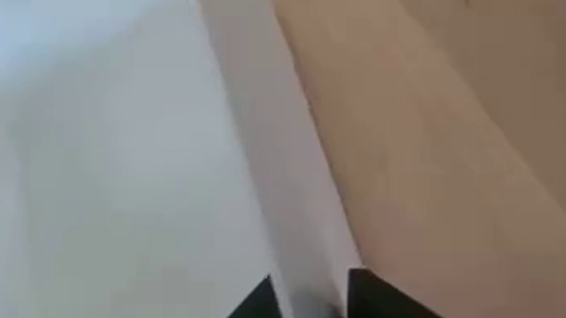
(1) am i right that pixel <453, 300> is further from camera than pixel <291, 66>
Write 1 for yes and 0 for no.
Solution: 0
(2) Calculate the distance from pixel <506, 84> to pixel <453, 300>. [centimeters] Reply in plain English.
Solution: 5.9 centimetres or so.
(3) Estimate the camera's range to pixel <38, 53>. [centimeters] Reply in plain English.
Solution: I'd estimate 21.2 centimetres.
